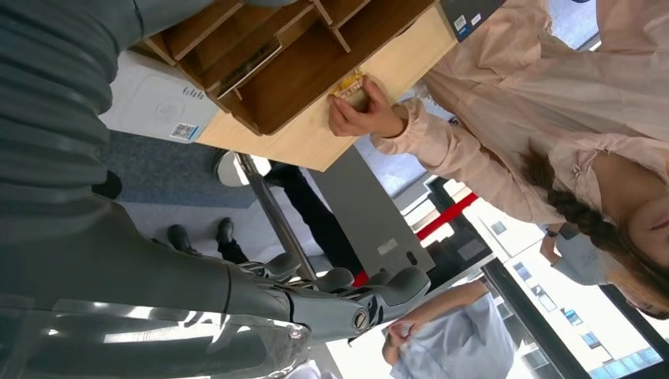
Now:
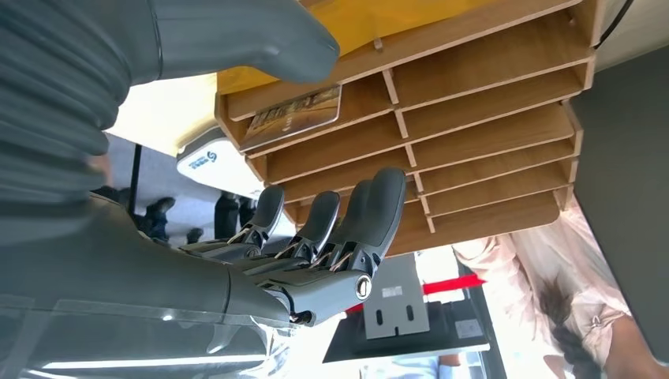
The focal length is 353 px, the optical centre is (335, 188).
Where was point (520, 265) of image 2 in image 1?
[489, 153]
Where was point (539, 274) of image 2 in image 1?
[511, 151]
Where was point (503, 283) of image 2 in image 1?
[481, 177]
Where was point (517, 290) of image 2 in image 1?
[496, 177]
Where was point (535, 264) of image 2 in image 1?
[502, 145]
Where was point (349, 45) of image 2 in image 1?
out of view
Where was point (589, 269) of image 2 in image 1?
[551, 126]
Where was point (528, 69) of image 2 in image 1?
out of view
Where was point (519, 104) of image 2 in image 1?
out of view
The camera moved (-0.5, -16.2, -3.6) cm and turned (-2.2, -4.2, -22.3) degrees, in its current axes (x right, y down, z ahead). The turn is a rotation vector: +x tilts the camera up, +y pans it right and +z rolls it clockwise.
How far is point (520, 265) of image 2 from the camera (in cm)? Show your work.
In image 1: (489, 153)
Lens distortion: small
Corrected for the turn = (489, 153) rotated by (2.2, 4.2, 22.3) degrees = (525, 207)
Shift in y = 207 − 265 = -58 px
Pixels from centre = 207 − 188 = 19 px
Depth = (focal length × move down − pixels from centre × move ahead) ÷ shift = (353 × (-16.2) − 19 × (-3.6)) ÷ (-58) = (-5718.6 − (-68.4)) ÷ (-58) = -5650.2 ÷ (-58) = 97.4 cm
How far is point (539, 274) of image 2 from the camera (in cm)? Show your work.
In image 1: (511, 151)
Lens distortion: small
Corrected for the turn = (511, 151) rotated by (2.2, 4.2, 22.3) degrees = (548, 214)
Shift in y = 214 − 274 = -60 px
Pixels from centre = 214 − 188 = 26 px
Depth = (focal length × move down − pixels from centre × move ahead) ÷ shift = (353 × (-16.2) − 26 × (-3.6)) ÷ (-60) = (-5718.6 − (-93.6)) ÷ (-60) = -5625 ÷ (-60) = 93.8 cm
